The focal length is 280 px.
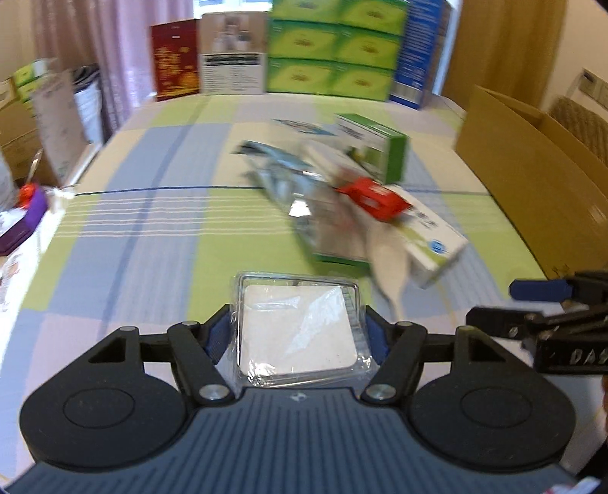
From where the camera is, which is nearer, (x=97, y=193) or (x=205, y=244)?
(x=205, y=244)

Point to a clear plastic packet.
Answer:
[300,331]

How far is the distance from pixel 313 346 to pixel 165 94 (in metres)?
0.546

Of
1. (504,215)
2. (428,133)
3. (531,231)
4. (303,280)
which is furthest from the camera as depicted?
(428,133)

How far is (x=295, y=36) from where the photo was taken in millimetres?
417

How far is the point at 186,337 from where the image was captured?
86mm

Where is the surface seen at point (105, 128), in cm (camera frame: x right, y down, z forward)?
(-105.7, -62.9, 115.0)

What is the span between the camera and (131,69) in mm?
1002

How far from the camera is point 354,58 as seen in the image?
18.18 inches

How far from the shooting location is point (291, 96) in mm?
506

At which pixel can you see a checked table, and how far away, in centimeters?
(158, 235), 24.9 centimeters

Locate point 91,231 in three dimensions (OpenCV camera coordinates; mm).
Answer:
(-226, -16, 242)

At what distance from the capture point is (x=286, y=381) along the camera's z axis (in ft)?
0.373

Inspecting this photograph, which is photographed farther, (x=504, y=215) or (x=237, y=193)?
(x=504, y=215)

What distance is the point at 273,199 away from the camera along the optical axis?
284 mm

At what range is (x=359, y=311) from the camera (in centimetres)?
14.0

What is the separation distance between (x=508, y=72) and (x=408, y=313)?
2.977 feet

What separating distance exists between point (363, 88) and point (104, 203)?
1.681ft

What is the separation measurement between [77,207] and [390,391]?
14.40 inches
